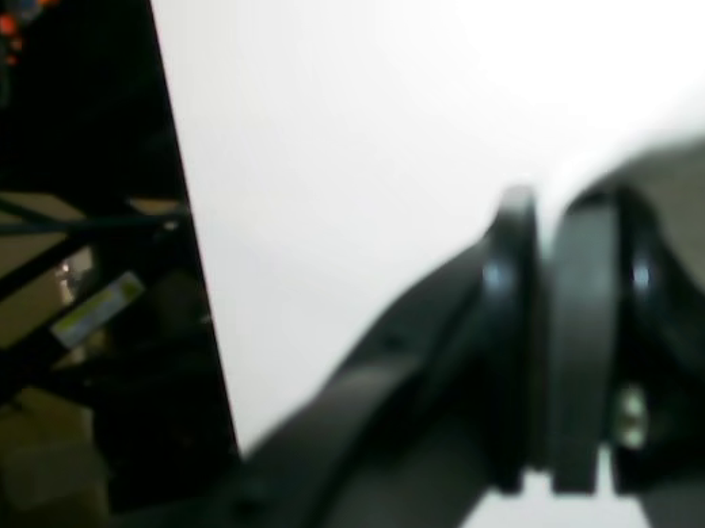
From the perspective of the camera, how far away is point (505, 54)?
28.3cm

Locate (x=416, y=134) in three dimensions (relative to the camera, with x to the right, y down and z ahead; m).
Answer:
(0.028, -0.054, 0.315)

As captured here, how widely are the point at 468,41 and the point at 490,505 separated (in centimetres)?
18.7

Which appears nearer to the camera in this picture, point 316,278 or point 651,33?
point 651,33

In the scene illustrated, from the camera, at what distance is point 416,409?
8.0 cm

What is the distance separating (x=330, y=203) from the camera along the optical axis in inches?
13.89

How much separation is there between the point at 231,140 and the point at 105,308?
25.8cm

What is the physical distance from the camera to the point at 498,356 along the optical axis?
0.311 ft

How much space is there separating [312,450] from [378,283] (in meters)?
0.259

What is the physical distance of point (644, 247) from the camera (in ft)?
0.314

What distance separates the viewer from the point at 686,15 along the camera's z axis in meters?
0.229

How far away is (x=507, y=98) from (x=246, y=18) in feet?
0.548

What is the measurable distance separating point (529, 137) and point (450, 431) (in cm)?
20.5

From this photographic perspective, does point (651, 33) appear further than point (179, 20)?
No

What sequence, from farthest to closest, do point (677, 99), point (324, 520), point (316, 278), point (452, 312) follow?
point (316, 278), point (677, 99), point (452, 312), point (324, 520)

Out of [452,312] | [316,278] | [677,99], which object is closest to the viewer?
[452,312]

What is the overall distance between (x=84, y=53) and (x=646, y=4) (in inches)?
31.49

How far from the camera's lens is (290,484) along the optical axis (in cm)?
6.9

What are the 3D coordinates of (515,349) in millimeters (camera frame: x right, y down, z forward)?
(21, 11, 95)

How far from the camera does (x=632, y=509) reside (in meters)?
0.244

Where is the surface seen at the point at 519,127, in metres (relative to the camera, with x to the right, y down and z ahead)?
(0.064, -0.053, 0.278)

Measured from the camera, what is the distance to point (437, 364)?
8.6 cm

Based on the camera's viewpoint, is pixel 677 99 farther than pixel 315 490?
Yes
